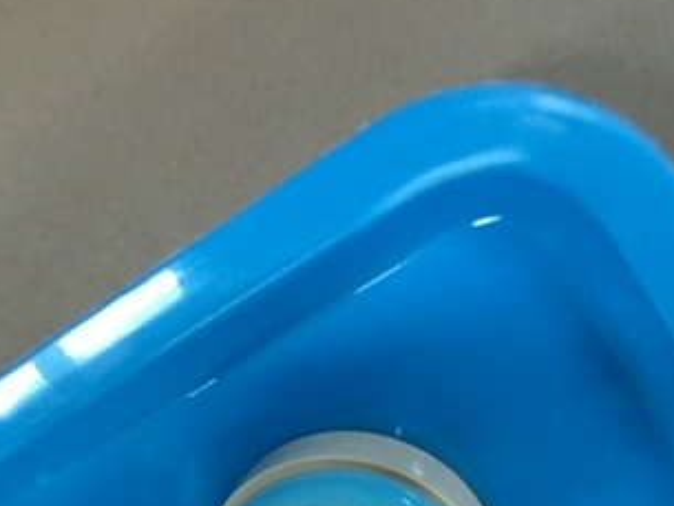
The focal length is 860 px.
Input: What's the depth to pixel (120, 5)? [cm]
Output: The camera is 18.2 cm from pixel (120, 5).
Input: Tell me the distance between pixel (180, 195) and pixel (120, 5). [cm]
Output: It comes to 4.2 cm.
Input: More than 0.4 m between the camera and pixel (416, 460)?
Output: no
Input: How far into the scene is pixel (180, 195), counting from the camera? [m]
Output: 0.185 m from the camera.
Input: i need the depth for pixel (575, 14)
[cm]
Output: It's roughly 16.4 cm from the lens.
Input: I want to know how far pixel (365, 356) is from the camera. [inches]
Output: About 7.0 in.
